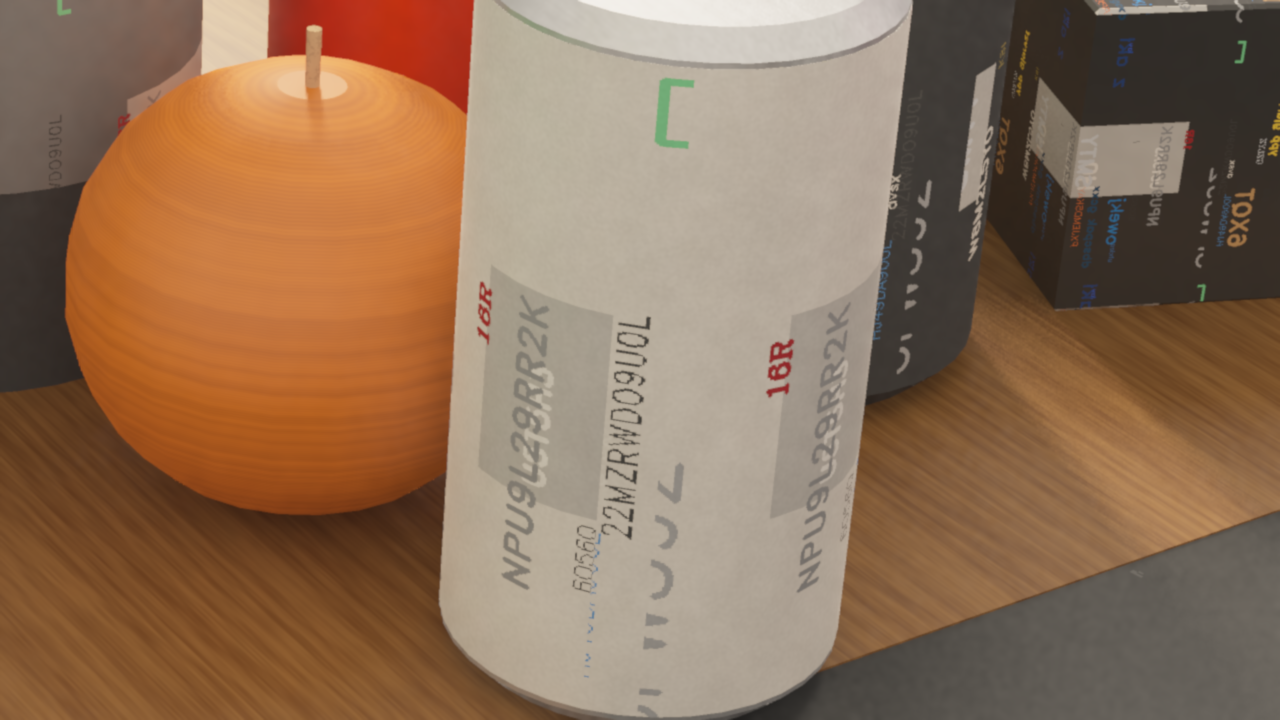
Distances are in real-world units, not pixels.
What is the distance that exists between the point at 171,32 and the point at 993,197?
18.4cm

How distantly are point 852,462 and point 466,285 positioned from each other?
68mm

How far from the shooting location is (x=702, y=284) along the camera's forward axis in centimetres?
54.8

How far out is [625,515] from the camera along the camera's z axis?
0.568 metres

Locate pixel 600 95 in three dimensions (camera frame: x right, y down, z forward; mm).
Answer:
(-6, -38, 537)

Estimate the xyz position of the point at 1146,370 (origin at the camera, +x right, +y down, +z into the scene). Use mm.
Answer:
(97, 2, 711)

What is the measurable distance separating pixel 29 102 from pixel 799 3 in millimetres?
165

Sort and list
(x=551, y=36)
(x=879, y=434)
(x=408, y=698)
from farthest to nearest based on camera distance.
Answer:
(x=879, y=434)
(x=408, y=698)
(x=551, y=36)

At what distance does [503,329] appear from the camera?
565mm

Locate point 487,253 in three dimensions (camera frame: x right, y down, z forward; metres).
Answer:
(-0.023, -0.016, 0.564)

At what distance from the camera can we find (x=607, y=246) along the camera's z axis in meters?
0.547

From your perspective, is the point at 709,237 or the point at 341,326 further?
the point at 341,326

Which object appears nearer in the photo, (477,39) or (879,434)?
(477,39)

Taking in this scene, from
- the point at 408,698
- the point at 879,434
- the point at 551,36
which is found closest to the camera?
the point at 551,36

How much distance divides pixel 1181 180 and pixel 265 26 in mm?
217

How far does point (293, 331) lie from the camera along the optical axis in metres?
0.595

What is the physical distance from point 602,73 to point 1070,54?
19.9 cm

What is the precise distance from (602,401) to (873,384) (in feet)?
0.427

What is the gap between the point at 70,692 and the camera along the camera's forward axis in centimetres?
58.8

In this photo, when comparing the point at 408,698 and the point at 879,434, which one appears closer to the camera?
the point at 408,698

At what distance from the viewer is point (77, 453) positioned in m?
0.653

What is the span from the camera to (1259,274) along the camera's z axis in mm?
737

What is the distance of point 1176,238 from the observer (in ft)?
2.387
